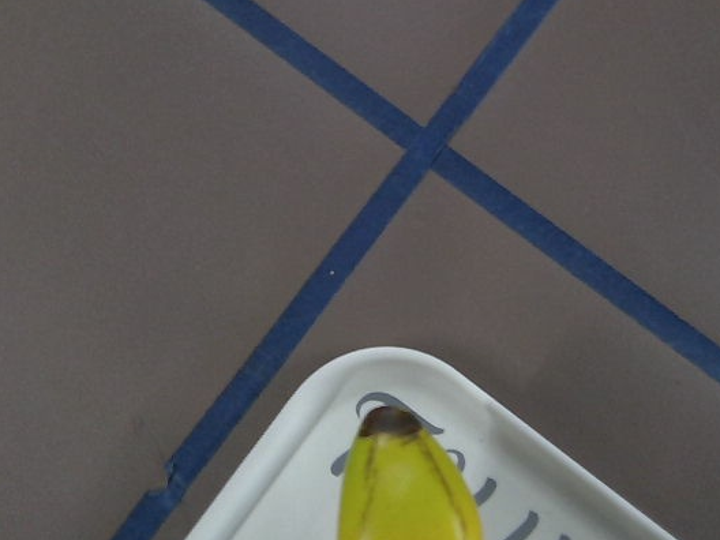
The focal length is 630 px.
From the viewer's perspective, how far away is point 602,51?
216mm

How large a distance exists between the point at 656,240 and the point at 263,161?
13.3 centimetres

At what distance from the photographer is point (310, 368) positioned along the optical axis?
0.204m

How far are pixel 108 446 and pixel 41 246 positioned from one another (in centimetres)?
6.8

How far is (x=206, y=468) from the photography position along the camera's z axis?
0.200m

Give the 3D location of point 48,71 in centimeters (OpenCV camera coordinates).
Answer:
(-10.5, -6.7, 21.4)

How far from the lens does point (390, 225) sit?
0.686ft

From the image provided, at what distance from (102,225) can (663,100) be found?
0.629 ft

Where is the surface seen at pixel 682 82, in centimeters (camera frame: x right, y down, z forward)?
(11.0, -6.4, 21.5)

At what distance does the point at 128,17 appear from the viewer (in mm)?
216

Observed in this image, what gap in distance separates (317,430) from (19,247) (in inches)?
4.47

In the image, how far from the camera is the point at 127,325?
0.673ft

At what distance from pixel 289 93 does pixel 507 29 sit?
78 mm

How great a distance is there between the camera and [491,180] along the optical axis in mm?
211

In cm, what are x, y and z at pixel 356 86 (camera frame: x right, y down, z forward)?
(-0.1, -6.2, 21.4)

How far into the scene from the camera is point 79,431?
0.201 meters

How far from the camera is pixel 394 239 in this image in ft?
0.684

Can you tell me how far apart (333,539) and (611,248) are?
12.9 cm
